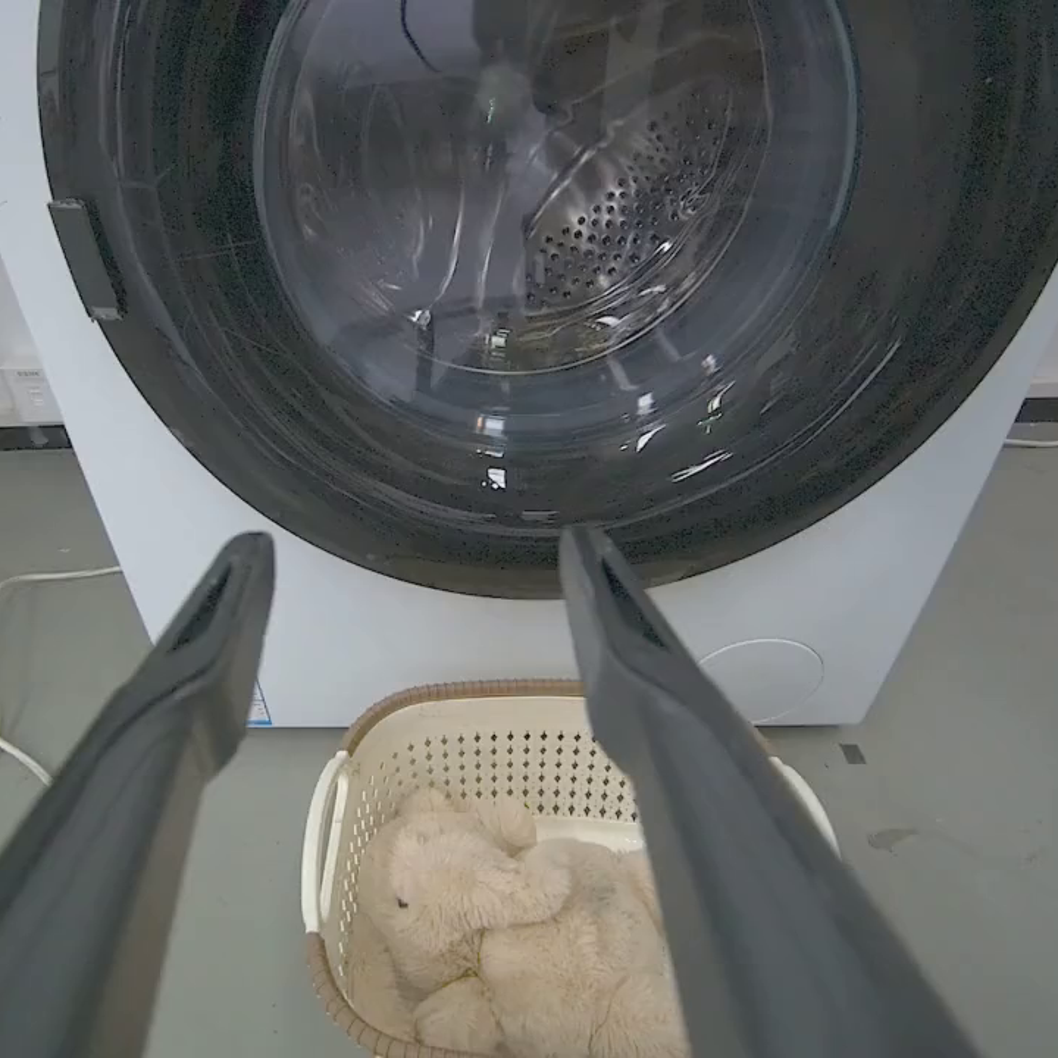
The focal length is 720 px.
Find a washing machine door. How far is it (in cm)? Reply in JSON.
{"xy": [191, 382], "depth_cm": 40.6}
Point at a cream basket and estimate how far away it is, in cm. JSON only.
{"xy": [443, 748], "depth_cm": 54.6}
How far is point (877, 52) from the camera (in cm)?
32.6
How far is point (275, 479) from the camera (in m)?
0.44
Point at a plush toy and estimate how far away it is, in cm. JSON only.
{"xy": [488, 926], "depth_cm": 43.9}
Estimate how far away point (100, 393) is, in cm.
44.8
